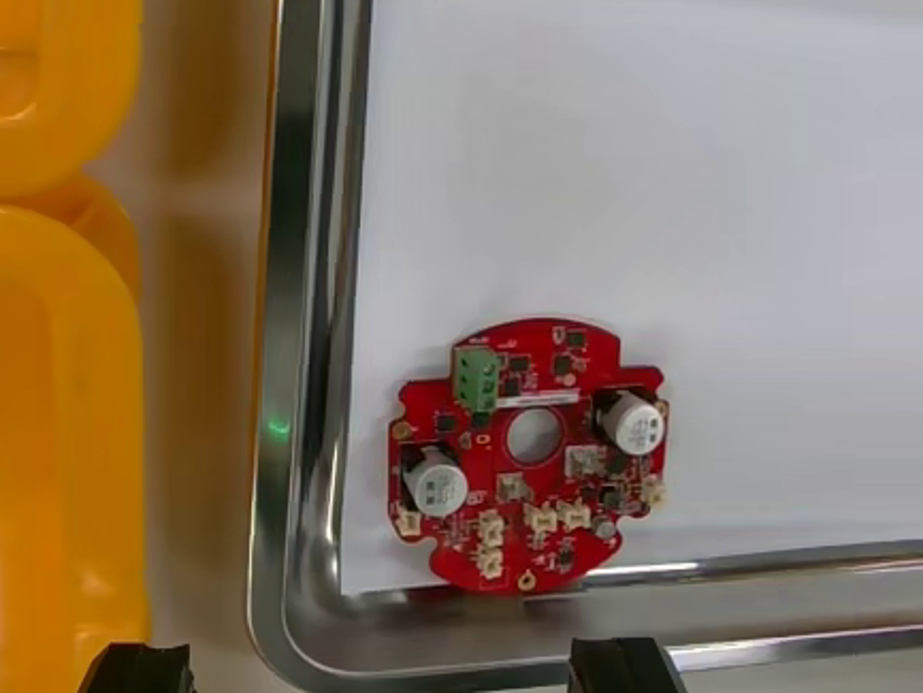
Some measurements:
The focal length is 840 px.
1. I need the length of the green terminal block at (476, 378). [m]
0.019 meters
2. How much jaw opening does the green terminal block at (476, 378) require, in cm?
1.2 centimeters
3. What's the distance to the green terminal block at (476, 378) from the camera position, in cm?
24.4 centimeters
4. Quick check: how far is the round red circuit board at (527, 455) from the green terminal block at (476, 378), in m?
0.037 meters
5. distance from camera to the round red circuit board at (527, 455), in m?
0.262 meters
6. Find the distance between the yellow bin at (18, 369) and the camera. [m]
0.224 meters
